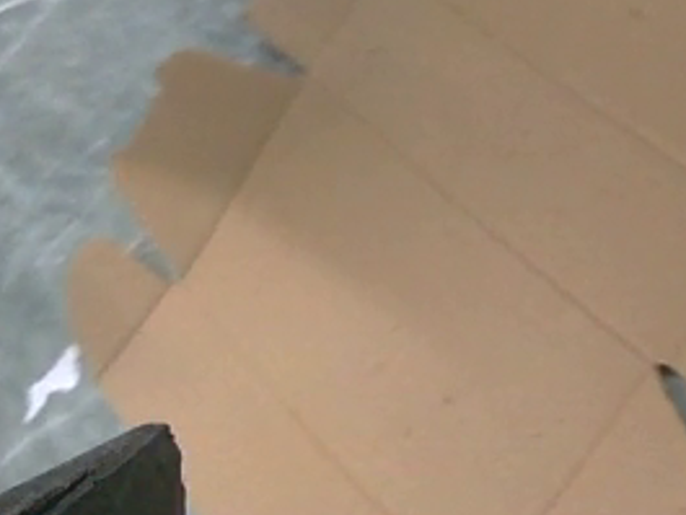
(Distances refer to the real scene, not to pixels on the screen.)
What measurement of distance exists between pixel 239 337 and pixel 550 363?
12.4 cm

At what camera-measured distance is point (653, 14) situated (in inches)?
11.81

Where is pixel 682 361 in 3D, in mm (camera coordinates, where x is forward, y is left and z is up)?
(269, -93, -28)

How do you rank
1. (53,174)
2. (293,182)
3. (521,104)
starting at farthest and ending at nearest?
1. (53,174)
2. (293,182)
3. (521,104)

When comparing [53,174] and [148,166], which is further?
[53,174]

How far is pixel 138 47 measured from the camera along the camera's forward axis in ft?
1.449

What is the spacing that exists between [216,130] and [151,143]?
0.034 m

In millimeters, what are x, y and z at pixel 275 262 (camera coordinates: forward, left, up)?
(369, 22, -2)

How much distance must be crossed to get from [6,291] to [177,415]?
0.119m

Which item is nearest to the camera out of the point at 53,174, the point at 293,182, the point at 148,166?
the point at 293,182

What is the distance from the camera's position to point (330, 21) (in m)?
0.379

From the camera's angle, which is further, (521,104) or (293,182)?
(293,182)

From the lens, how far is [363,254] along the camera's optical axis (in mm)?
346

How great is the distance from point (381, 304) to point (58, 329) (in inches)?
6.24

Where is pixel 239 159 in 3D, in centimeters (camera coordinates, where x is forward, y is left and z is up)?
(39.1, 3.7, 3.6)

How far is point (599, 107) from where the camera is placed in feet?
0.997

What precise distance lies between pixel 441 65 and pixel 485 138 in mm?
34

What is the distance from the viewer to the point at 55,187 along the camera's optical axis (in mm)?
454

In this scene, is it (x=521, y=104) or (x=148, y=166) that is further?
(x=148, y=166)

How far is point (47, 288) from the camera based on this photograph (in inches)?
17.38

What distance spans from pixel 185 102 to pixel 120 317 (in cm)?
8.7

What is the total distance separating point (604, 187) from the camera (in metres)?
0.297

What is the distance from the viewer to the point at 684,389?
0.269m
